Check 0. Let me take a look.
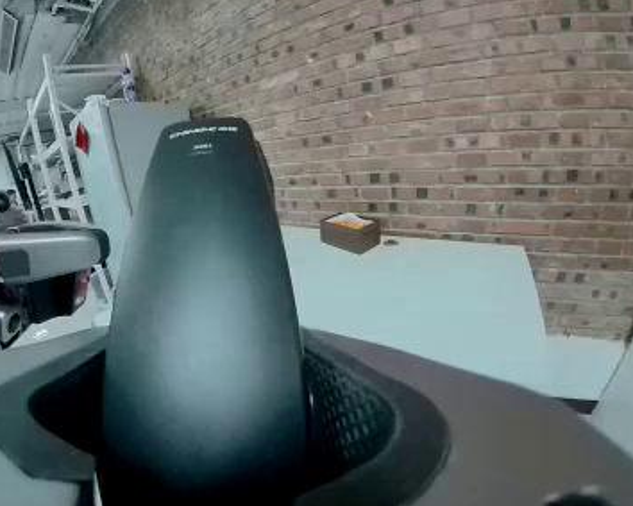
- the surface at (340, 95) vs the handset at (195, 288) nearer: the handset at (195, 288)
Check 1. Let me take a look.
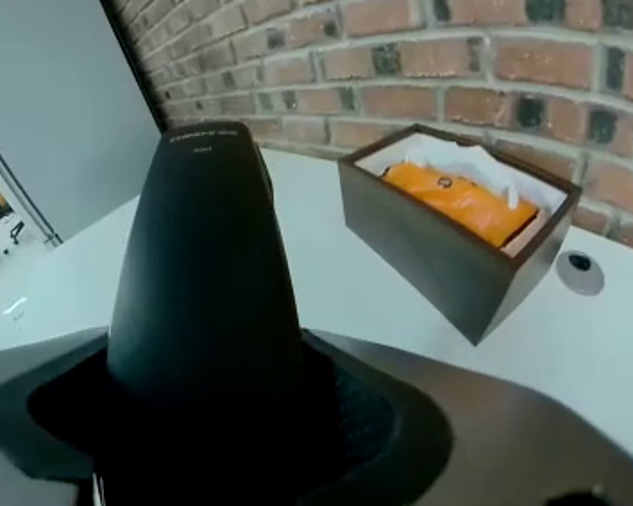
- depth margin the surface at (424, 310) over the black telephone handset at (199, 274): 182mm
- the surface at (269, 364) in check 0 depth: 84mm
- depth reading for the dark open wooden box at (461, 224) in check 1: 206mm
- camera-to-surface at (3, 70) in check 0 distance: 1100mm
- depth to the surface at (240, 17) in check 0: 961mm
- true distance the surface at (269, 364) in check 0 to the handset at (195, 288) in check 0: 33mm
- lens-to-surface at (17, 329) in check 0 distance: 140mm
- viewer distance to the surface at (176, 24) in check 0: 1079mm
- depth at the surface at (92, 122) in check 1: 545mm
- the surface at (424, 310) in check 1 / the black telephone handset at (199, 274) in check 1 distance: 235mm
